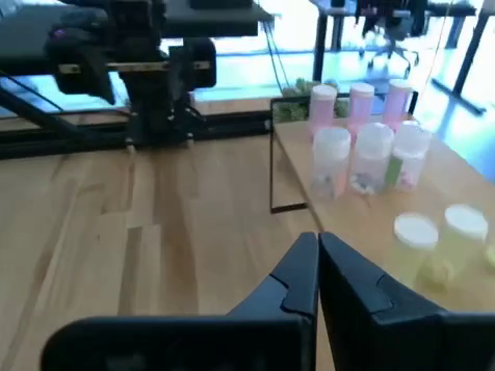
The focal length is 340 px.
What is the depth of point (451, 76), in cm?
330.8
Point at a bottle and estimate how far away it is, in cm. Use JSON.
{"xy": [332, 139], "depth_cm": 28.3}
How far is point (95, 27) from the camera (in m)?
0.396
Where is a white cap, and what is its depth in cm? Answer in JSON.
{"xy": [415, 232], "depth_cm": 20.2}
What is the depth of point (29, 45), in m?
0.855
